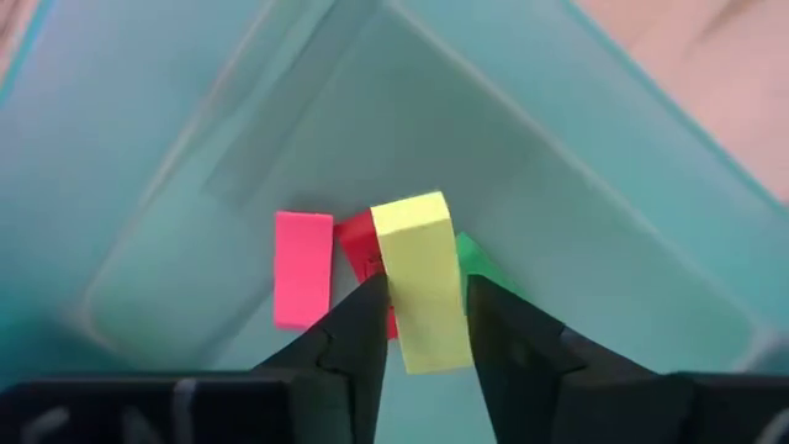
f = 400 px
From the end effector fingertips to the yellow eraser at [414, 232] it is 2.2 centimetres.
